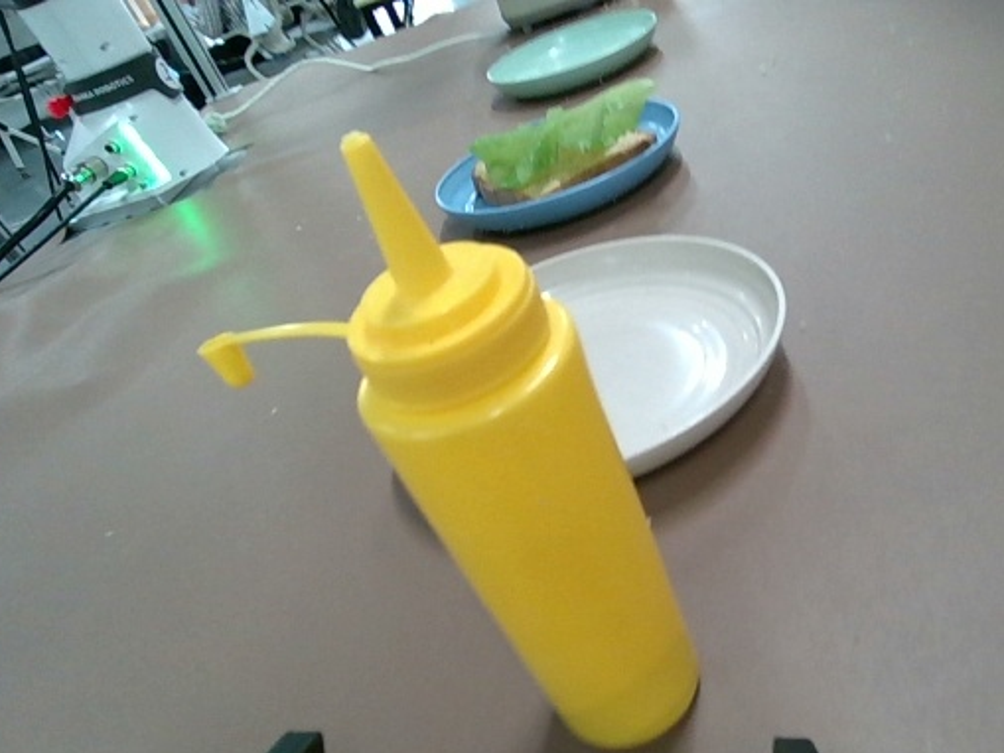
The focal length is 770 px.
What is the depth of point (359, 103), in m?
1.085
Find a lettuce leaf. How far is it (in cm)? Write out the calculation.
Pixel: (547, 148)
Edges: (488, 170), (643, 107)
Size in pixels = sqrt((643 - 488)**2 + (170 - 107)**2) = 167 px
True size ~ 12.8 cm
Depth = focal length * true size / size in pixels = 770 * 12.8 / 167 = 59.0 cm
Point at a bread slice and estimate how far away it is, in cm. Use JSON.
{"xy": [634, 142], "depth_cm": 56.8}
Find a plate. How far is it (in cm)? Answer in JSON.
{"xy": [677, 316], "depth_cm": 39.3}
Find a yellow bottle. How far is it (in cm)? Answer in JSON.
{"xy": [480, 405], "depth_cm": 13.8}
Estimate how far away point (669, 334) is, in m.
0.384
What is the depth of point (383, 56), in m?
1.340
